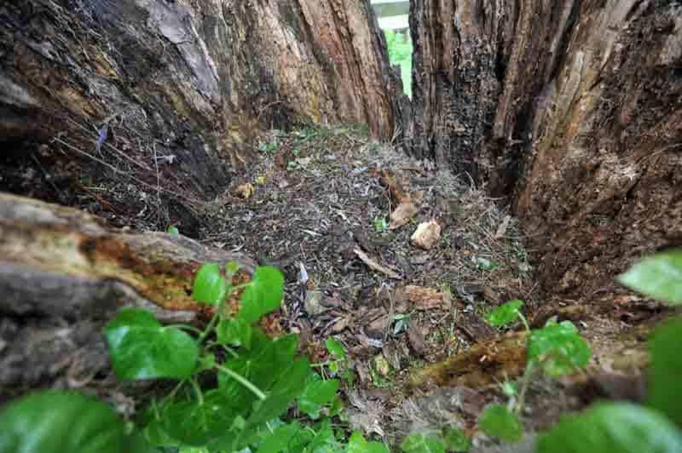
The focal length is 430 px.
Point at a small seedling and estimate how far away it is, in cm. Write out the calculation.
Position in the image: (540, 353)
Edge pixels: (495, 436), (553, 321)
Size in pixels = sqrt((553 - 495)**2 + (436 - 321)**2) = 129 px
Real size ~ 8.3 cm
Depth = focal length * real size / size in pixels = 430 * 8.3 / 129 = 27.7 cm
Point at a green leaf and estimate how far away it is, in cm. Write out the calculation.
Position in the image: (148, 347)
Edge pixels: (104, 331), (195, 364)
Size in pixels = sqrt((195 - 104)**2 + (364 - 331)**2) = 97 px
Real size ~ 6.1 cm
Depth = focal length * real size / size in pixels = 430 * 6.1 / 97 = 27.0 cm
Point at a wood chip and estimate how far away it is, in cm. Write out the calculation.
Position in the image: (425, 297)
Edge pixels: (396, 290), (449, 304)
Size in pixels = sqrt((449 - 396)**2 + (304 - 290)**2) = 55 px
Real size ~ 7.0 cm
Depth = focal length * real size / size in pixels = 430 * 7.0 / 55 = 54.7 cm
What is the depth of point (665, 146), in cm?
43.9
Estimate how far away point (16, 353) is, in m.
0.249
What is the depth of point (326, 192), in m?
0.648
